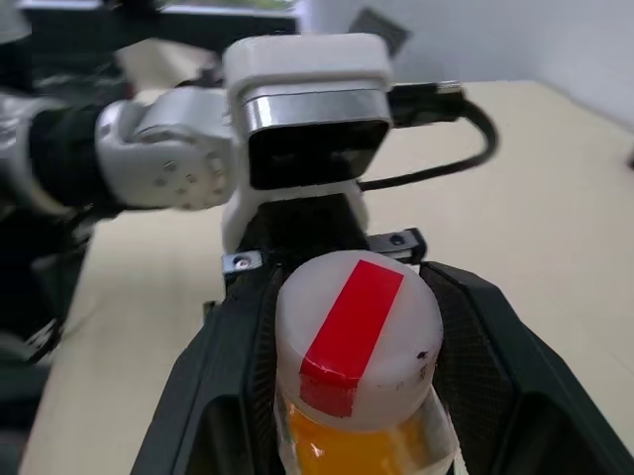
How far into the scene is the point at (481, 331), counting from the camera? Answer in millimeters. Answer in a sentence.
The point at (481, 331) appears at a camera distance of 68 mm.
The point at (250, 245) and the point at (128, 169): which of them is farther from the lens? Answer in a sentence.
Between the point at (128, 169) and the point at (250, 245), the one that lies farther from the camera is the point at (128, 169).
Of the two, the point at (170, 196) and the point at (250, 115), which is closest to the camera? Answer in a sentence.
Comparing the point at (170, 196) and the point at (250, 115), the smaller distance from the camera belongs to the point at (250, 115).
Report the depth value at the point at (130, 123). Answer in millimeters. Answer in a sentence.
The depth of the point at (130, 123) is 219 mm.
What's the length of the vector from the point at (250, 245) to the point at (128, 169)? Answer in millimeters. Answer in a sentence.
The distance from the point at (250, 245) to the point at (128, 169) is 108 mm.
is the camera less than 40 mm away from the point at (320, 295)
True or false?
false
